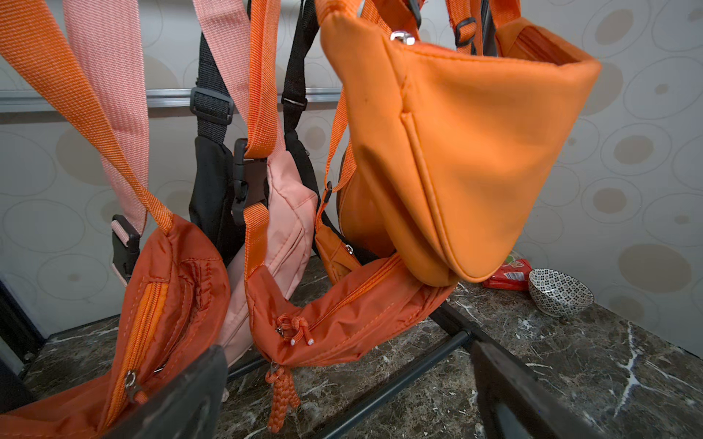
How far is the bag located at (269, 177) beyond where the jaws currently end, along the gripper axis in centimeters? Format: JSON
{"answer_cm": 15}
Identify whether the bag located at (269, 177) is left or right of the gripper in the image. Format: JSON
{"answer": "left"}
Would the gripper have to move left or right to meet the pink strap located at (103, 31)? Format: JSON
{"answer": "left"}
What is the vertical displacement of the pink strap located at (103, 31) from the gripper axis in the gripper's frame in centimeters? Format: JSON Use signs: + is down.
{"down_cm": -12}
